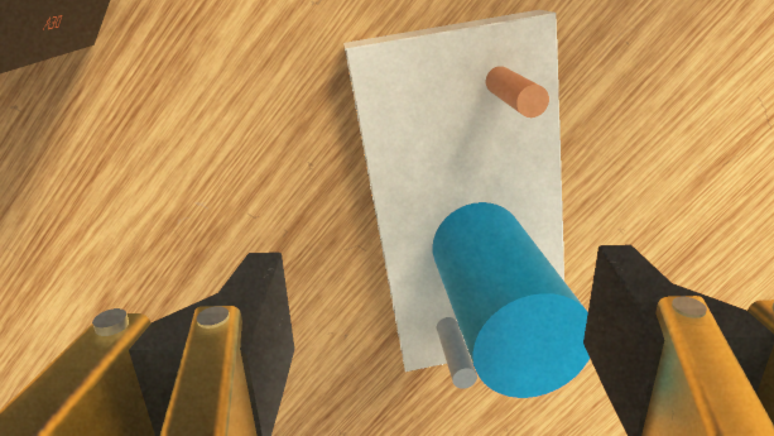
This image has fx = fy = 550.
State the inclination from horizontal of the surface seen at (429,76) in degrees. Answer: 0
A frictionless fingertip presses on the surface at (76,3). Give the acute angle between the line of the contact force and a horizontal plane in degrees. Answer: 0
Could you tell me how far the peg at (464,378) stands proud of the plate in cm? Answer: 3.0
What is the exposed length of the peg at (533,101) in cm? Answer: 3.2
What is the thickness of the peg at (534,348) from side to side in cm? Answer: 3.3
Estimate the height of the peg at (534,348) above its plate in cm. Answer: 6.0
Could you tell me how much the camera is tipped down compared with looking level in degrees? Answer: 65
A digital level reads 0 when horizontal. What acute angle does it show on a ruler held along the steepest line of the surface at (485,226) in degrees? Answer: 90
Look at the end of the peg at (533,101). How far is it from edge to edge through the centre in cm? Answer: 0.9
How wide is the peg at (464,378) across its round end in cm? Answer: 0.8
